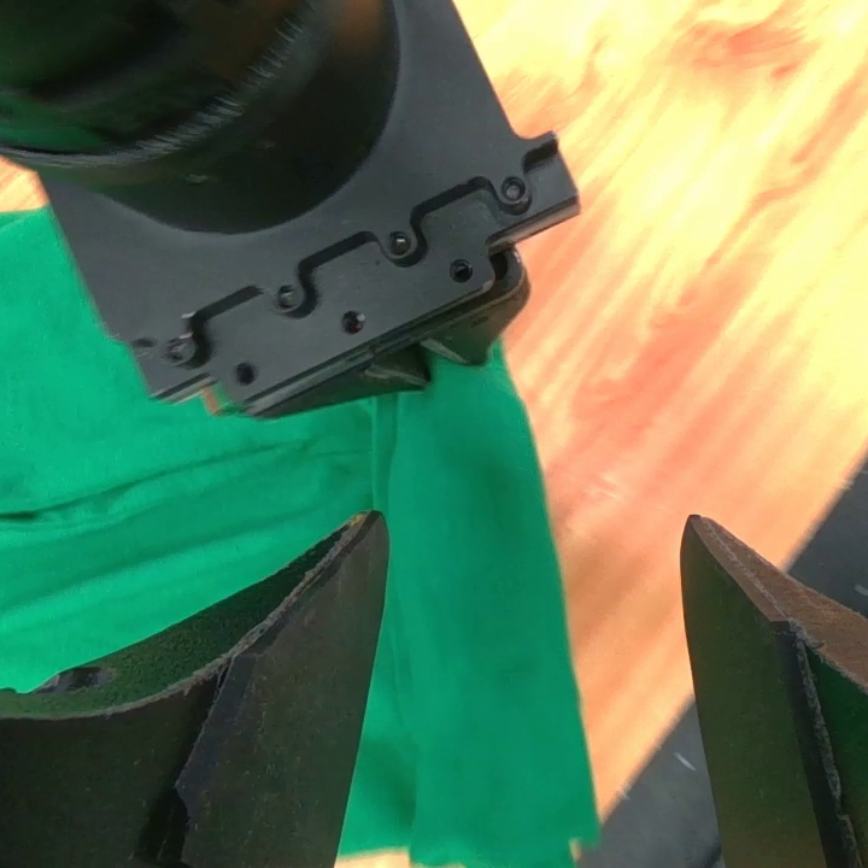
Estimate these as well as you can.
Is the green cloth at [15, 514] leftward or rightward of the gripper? Looks like left.
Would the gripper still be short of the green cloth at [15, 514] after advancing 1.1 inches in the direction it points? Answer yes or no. Yes
